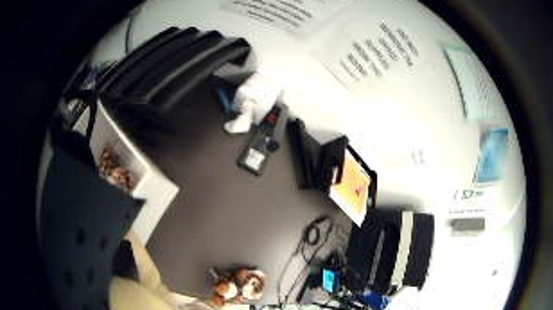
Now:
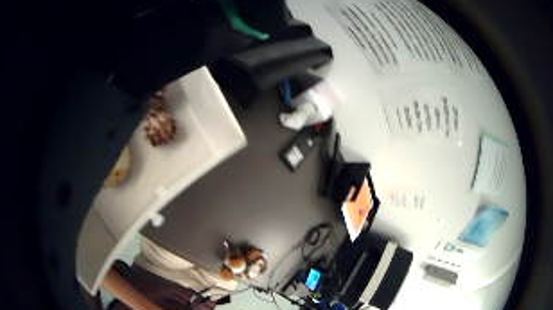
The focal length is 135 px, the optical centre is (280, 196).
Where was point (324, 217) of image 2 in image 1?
[316, 211]
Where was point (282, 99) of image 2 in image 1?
[223, 108]
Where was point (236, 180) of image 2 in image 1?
[199, 205]
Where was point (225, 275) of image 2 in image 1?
[216, 302]
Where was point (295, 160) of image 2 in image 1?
[255, 163]
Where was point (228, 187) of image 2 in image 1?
[194, 214]
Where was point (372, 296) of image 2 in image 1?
[403, 276]
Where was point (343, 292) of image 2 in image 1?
[372, 280]
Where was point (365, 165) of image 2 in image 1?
[341, 139]
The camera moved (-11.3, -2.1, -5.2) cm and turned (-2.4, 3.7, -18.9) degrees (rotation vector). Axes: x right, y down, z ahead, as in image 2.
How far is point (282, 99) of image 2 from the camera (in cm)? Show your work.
In image 1: (223, 108)
Lens distortion: too large to triangulate
Estimated depth ≈ 42.4 cm
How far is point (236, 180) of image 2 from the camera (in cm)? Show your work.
In image 1: (199, 205)
Lens distortion: too large to triangulate
Estimated depth ≈ 38.0 cm
